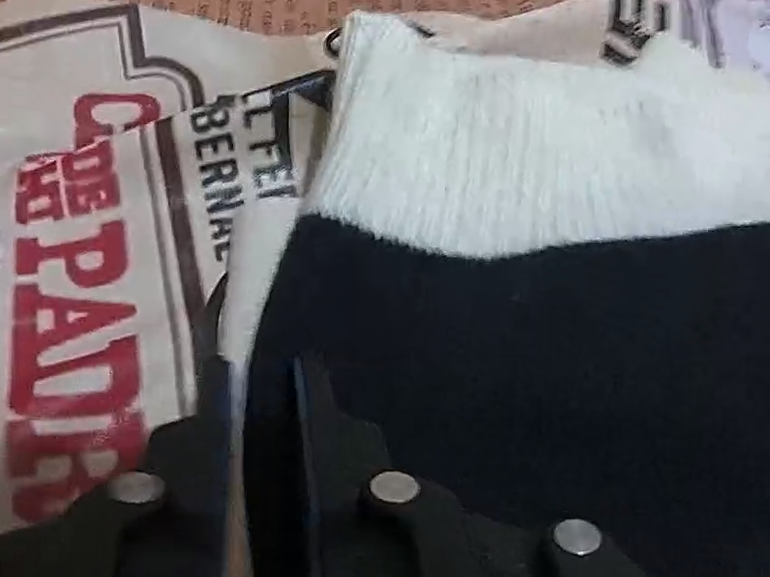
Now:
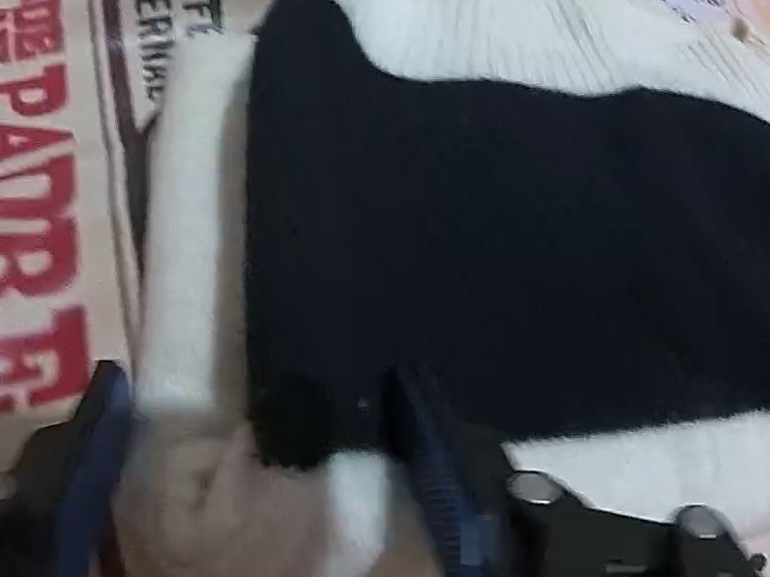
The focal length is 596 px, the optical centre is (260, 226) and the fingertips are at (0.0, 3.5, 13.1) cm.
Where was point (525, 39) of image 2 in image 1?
[598, 174]
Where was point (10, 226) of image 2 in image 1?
[72, 421]
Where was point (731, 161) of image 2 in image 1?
out of view
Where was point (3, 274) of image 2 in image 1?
[68, 477]
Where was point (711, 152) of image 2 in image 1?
out of view
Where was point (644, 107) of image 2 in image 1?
[736, 242]
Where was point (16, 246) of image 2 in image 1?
[81, 445]
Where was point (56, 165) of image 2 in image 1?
[118, 347]
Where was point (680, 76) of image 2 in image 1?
out of view
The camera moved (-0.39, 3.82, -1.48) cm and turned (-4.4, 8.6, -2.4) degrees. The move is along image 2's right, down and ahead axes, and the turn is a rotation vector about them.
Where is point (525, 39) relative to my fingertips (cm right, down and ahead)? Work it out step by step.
Match in image 1: (598, 174)
Lens distortion: too large to triangulate
Estimated depth: about 18.3 cm
Right of the camera: about 9.1 cm
Down from the camera: about -6.4 cm
From the fingertips = (right, down, depth) - fingertips = (9.1, -6.4, 18.3) - (0.0, 3.5, 13.1) = (9.1, -9.9, 5.2) cm
Between the fingers? no
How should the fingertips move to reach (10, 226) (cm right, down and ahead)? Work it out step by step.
Match in image 1: (72, 421)
Lens distortion: too large to triangulate
Estimated depth: about 15.5 cm
Right of the camera: about -6.9 cm
Down from the camera: about 0.0 cm
From the fingertips = (right, down, depth) - fingertips = (-6.9, 0.0, 15.5) - (0.0, 3.5, 13.1) = (-6.9, -3.5, 2.4) cm
Between the fingers? no
